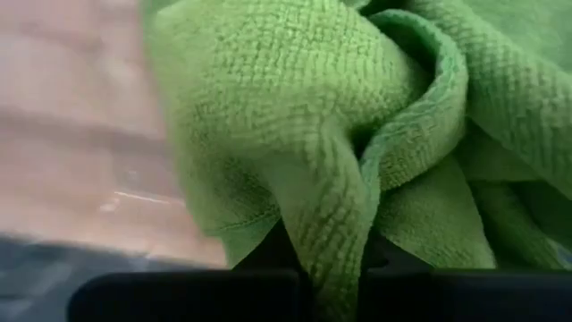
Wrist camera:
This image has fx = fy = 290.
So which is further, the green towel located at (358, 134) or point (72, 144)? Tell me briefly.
Point (72, 144) is further.
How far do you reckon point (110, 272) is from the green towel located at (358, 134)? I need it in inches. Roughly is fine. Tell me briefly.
9 inches
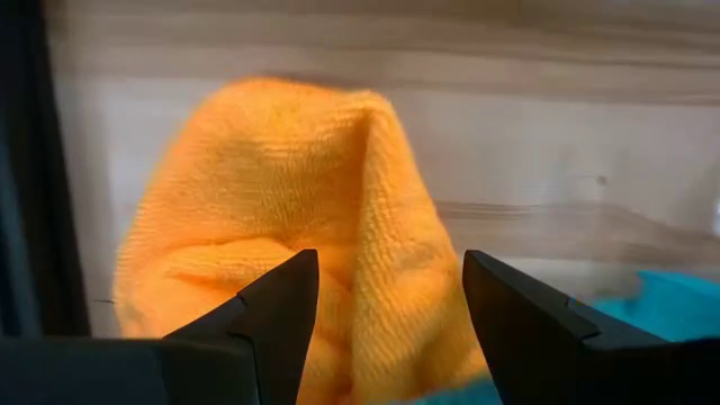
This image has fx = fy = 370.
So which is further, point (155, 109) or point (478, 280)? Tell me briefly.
Point (155, 109) is further.
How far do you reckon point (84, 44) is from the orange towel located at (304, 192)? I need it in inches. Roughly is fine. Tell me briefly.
4 inches
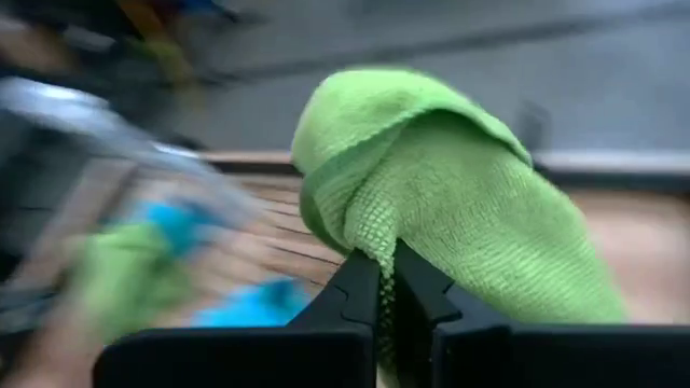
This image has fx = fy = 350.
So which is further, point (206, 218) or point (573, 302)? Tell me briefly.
Point (206, 218) is further.
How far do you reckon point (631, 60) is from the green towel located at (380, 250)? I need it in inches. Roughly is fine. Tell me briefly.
69 inches
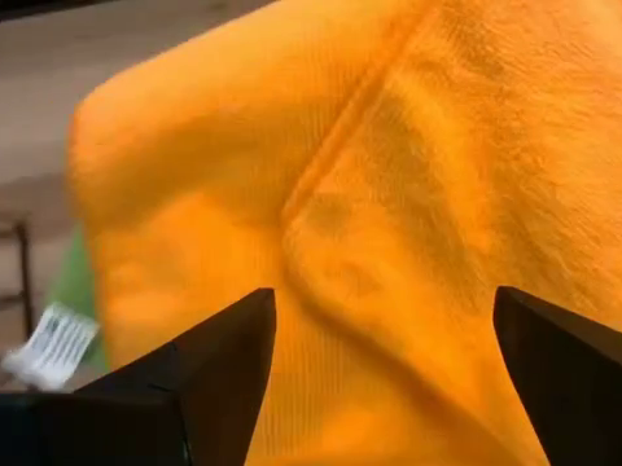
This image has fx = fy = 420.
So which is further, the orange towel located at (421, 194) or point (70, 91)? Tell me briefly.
Point (70, 91) is further.
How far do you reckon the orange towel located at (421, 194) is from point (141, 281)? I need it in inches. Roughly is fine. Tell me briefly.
3 inches
